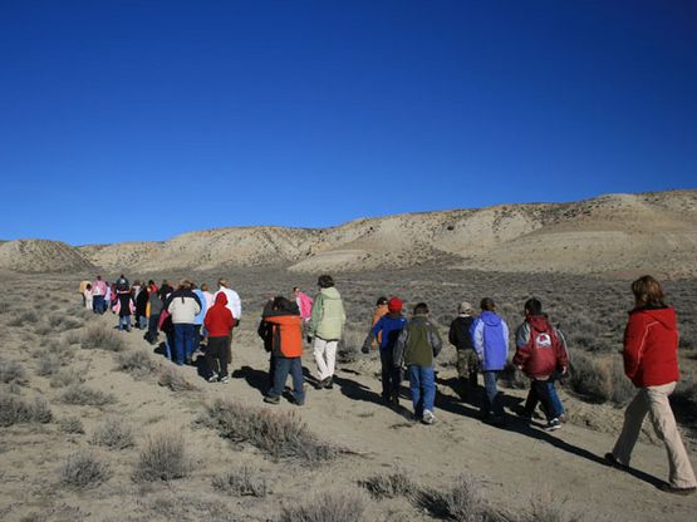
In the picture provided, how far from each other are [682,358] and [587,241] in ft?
214

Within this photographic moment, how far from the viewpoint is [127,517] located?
12.9 ft

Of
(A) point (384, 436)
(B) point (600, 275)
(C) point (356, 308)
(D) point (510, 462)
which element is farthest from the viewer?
(B) point (600, 275)

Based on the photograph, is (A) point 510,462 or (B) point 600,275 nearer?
(A) point 510,462

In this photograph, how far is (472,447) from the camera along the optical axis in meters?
6.00

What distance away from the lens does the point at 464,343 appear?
8077 mm

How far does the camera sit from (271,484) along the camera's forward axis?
4.70 meters

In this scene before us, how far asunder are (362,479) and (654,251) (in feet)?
232

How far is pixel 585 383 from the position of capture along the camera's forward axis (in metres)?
8.65

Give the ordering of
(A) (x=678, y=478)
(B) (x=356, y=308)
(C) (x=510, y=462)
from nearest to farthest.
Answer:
(A) (x=678, y=478) < (C) (x=510, y=462) < (B) (x=356, y=308)

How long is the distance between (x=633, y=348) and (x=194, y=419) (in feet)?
17.1

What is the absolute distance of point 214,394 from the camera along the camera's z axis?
835 centimetres

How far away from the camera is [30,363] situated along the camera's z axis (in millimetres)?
10600

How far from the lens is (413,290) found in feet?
124

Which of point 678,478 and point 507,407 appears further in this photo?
point 507,407

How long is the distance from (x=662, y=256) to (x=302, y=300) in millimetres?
64677

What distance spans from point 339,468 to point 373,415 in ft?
7.67

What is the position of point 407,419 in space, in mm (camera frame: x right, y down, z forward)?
(811, 2188, 7166)

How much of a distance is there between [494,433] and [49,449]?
5.11 m

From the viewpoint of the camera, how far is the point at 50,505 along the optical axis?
4.13 m

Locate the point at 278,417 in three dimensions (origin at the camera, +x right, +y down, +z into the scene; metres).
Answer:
(-0.83, 1.85, 6.13)

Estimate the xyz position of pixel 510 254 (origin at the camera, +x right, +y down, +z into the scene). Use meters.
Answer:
(23.18, -0.97, 74.73)

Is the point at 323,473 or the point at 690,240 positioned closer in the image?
the point at 323,473
